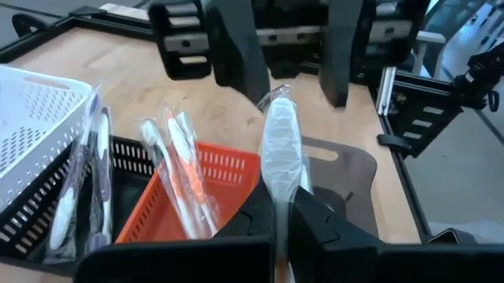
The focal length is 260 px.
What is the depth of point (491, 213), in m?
1.502
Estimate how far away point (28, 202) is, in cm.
24.6
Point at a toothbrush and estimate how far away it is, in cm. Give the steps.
Location: (67, 203)
Opposite edges: (55, 249), (96, 90)
Size in the image = sqrt((96 - 55)^2 + (249 - 90)^2) = 164 px
True size ≈ 17.4 cm
Depth = focal length * true size / size in the image = 260 * 17.4 / 164 = 27.6 cm
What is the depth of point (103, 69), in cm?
49.7
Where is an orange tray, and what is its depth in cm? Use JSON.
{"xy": [230, 165], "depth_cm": 33.0}
